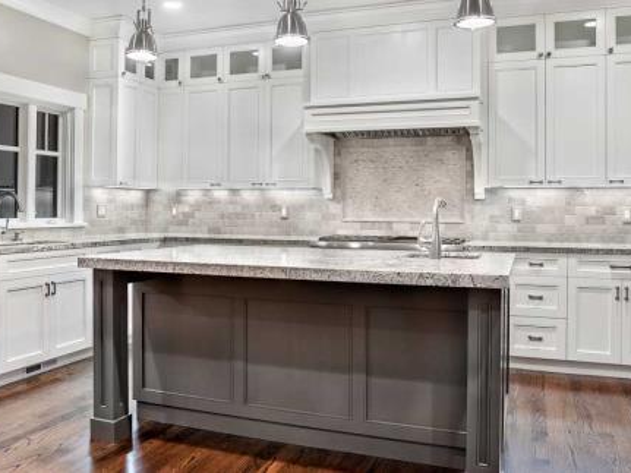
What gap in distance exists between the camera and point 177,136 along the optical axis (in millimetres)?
6261

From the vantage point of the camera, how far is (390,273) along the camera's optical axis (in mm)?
2543

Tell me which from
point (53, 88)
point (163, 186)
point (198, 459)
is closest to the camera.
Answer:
point (198, 459)

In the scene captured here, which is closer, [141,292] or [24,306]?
[141,292]

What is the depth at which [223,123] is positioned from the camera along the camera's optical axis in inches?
240

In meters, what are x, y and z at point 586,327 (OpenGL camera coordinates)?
(1.87, -0.63, -4.89)

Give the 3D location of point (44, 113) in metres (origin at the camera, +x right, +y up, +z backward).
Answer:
(-2.14, 0.97, -5.40)

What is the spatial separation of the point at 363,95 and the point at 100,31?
88.5 inches

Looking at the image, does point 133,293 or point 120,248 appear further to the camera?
point 120,248

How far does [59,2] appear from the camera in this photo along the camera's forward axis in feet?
17.0

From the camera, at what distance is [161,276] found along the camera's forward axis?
11.1ft

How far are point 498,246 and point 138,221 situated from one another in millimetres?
3323

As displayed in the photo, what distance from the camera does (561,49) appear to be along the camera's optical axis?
16.7 ft

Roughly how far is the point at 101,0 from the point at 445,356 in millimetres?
3848

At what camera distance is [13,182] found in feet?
16.8

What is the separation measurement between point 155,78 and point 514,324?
374 centimetres

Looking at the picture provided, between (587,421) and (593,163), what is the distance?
203 centimetres

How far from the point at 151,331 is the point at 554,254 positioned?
2929 millimetres

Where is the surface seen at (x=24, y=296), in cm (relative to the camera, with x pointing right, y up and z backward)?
(-188, -39, -439)

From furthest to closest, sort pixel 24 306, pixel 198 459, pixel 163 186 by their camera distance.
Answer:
pixel 163 186, pixel 24 306, pixel 198 459

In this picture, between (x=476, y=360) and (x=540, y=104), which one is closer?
(x=476, y=360)

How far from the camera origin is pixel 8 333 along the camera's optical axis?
14.0 ft

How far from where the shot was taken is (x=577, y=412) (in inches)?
157
